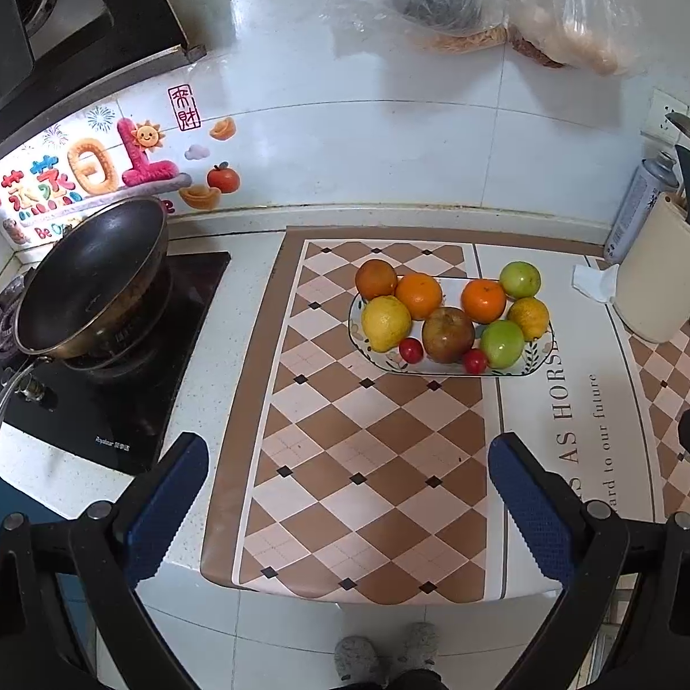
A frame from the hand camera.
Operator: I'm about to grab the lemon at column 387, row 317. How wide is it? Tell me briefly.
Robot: It measures about 59 millimetres.
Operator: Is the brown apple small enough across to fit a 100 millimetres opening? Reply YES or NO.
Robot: YES
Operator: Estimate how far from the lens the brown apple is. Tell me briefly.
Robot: It's roughly 389 millimetres from the lens.
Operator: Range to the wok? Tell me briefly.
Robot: Somewhere near 488 millimetres.
